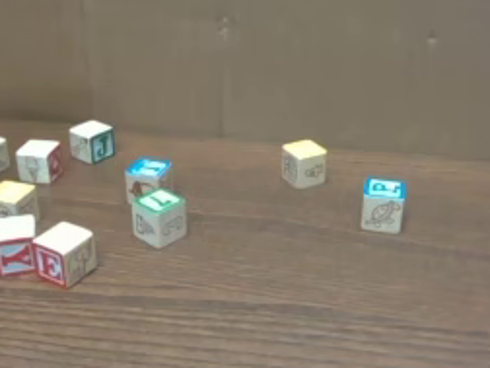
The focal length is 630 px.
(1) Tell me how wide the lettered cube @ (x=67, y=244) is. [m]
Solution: 0.039
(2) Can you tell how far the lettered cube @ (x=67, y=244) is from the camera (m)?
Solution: 0.421
